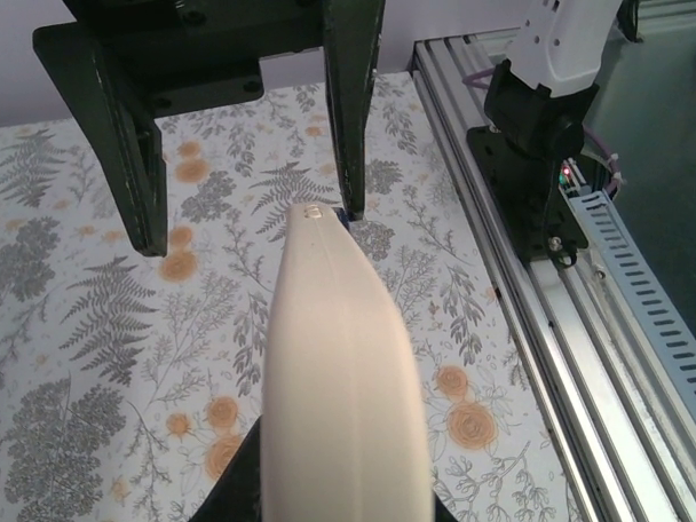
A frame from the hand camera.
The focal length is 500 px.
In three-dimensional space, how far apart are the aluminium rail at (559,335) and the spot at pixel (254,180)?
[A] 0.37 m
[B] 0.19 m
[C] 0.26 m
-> [A]
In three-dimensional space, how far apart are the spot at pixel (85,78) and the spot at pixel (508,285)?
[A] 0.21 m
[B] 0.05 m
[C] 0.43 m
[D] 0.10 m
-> [C]
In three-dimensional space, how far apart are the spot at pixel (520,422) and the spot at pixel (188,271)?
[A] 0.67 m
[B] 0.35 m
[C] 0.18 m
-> [B]
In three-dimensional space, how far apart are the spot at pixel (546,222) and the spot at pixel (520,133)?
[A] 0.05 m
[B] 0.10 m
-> [B]
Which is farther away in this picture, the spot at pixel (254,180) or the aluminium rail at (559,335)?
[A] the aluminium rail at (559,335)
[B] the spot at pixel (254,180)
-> [B]
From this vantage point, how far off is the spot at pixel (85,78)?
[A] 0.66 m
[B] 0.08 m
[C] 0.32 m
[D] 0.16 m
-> [D]
